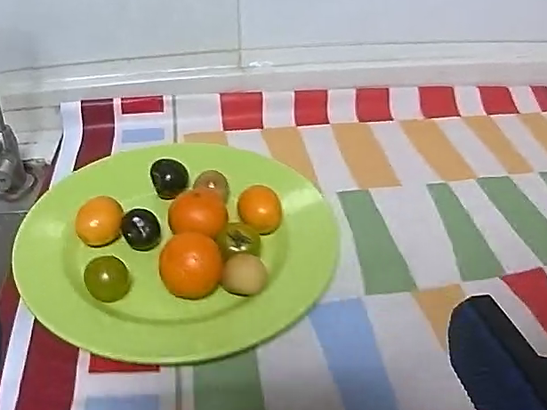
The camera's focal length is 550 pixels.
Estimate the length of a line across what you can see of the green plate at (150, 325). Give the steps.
Actual span ≈ 21.6 cm
Opposite edges: (13, 253), (337, 253)
Span in pixels = 337 − 13 = 324 px
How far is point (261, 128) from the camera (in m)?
0.521
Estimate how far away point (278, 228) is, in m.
0.382
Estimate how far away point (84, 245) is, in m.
0.374
